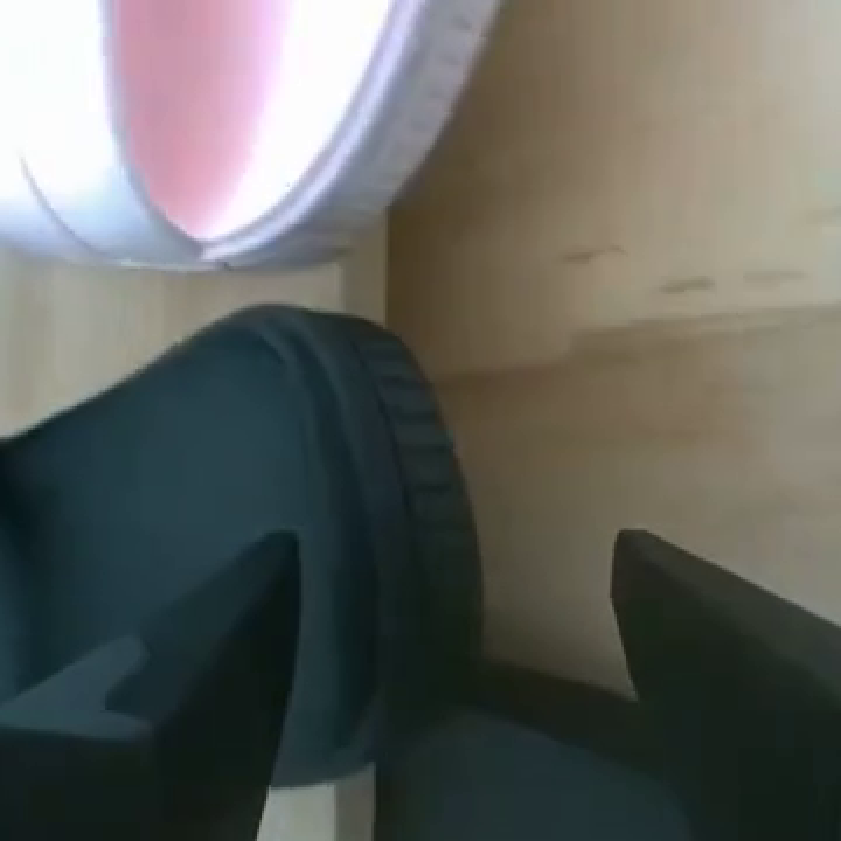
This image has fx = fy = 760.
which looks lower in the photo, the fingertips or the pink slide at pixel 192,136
The fingertips

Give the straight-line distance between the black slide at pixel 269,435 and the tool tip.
Approximately 47 millimeters

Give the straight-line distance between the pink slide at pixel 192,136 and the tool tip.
Approximately 78 millimeters

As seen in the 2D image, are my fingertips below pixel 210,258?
Yes

